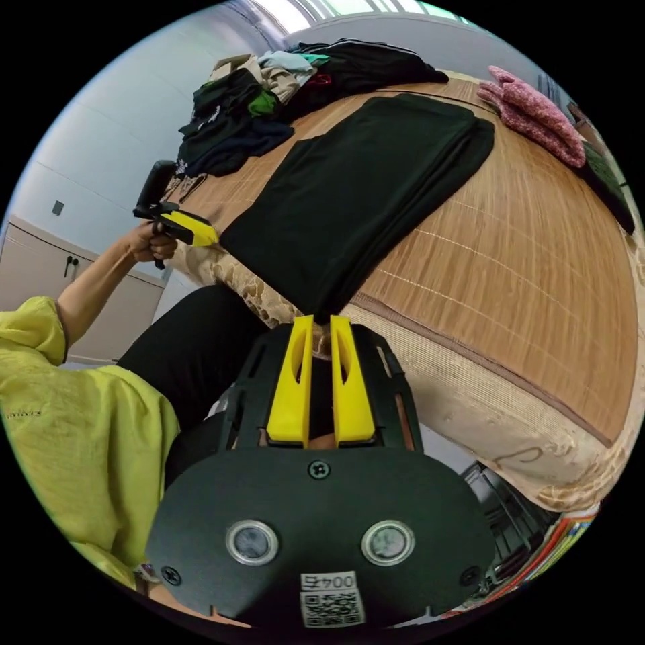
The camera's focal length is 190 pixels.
Quick one: depth of the spot at [458, 256]?
150 mm
Quick one: depth of the spot at [448, 289]?
149 mm
Quick one: depth of the spot at [454, 243]?
153 mm
Quick one: depth of the spot at [471, 321]?
137 mm
Quick one: depth of the spot at [371, 310]?
176 mm
